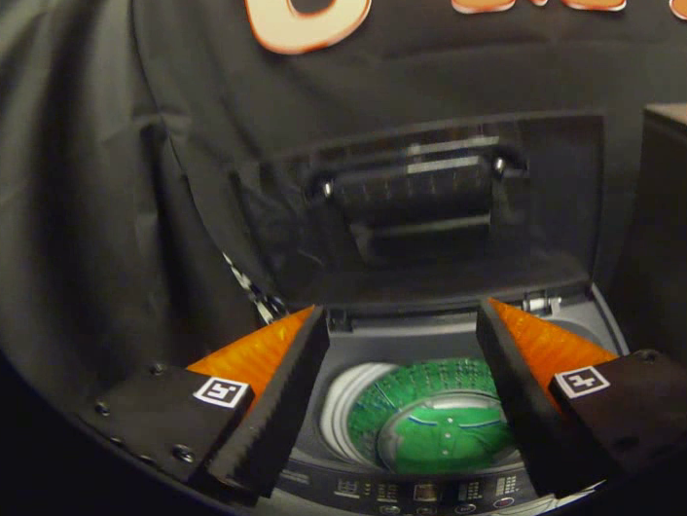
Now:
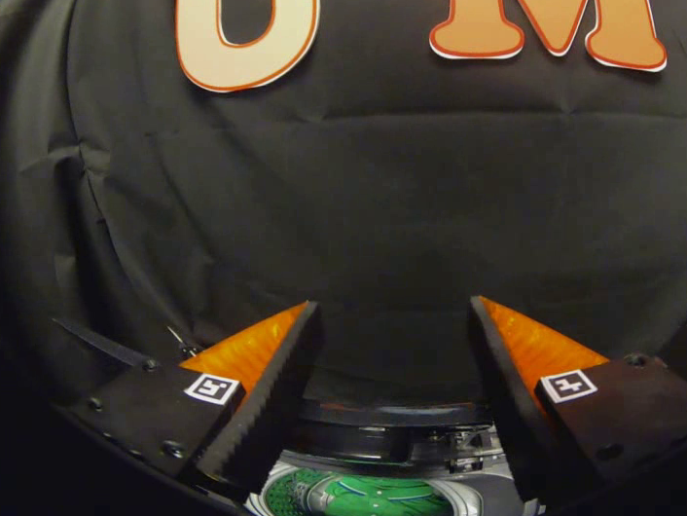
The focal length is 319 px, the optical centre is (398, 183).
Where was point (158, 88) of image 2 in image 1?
[231, 57]
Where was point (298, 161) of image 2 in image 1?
[365, 95]
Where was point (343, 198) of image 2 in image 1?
[402, 119]
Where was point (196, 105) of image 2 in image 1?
[269, 67]
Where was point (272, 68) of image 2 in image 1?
[340, 30]
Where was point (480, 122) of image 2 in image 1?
[495, 53]
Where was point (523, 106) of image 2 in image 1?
[522, 40]
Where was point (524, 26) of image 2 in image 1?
out of view
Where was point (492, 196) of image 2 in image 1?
[513, 106]
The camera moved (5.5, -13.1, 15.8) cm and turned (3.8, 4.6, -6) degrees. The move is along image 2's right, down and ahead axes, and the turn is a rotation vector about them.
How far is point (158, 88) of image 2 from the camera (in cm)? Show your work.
In image 1: (231, 57)
Lens distortion: too large to triangulate
Depth ≈ 44.8 cm
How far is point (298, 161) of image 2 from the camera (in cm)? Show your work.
In image 1: (365, 95)
Lens distortion: too large to triangulate
Depth ≈ 46.1 cm
